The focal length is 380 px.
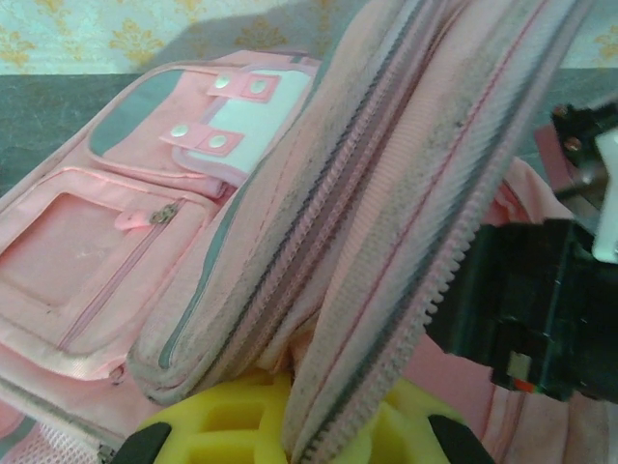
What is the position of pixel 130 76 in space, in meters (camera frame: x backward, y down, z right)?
(-0.456, -0.189, -0.210)

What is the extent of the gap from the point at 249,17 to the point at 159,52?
0.379 ft

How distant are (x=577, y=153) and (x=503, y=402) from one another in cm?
14.1

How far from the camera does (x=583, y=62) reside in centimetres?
47.7

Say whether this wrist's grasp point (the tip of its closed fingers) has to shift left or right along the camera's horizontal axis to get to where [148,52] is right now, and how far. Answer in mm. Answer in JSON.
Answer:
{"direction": "left", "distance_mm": 184}

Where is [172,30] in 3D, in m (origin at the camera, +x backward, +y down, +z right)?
(-0.423, -0.227, -0.148)

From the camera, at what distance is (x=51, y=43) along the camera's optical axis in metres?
0.427

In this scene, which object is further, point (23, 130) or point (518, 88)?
point (23, 130)

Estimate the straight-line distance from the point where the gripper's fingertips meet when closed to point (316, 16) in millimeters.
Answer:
426

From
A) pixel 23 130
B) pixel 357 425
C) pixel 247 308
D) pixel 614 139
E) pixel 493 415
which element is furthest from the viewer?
pixel 23 130

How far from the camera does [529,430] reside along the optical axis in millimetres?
208

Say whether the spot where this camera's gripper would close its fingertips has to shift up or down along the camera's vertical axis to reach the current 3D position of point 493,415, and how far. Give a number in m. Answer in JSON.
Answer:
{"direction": "down", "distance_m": 0.067}

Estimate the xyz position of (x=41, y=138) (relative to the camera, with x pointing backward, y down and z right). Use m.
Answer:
(-0.398, -0.100, -0.278)

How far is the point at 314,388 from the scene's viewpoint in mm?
60

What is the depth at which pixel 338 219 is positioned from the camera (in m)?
0.075

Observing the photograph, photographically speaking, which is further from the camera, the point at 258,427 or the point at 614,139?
the point at 614,139

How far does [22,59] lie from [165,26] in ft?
0.587

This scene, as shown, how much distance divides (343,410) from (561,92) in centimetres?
54.0

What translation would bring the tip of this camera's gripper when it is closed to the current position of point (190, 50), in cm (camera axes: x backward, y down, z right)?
(-34.9, -24.8, -13.4)

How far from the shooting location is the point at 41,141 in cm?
39.5

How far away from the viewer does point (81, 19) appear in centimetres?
40.8

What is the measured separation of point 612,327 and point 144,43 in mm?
488

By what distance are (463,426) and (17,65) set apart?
22.77 inches

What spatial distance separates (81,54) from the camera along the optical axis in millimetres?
439

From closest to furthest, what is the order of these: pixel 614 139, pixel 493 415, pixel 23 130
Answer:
1. pixel 614 139
2. pixel 493 415
3. pixel 23 130

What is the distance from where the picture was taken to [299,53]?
454mm

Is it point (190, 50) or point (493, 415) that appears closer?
point (493, 415)
